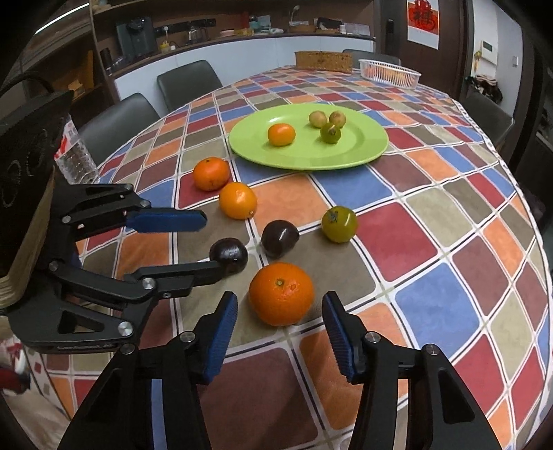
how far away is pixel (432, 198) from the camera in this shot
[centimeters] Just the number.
19.0
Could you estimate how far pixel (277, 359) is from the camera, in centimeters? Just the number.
11.8
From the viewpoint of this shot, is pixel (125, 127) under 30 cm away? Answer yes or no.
no
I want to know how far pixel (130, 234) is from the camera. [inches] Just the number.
7.8
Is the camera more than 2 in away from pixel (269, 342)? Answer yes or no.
yes
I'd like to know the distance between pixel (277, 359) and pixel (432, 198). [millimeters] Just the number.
221
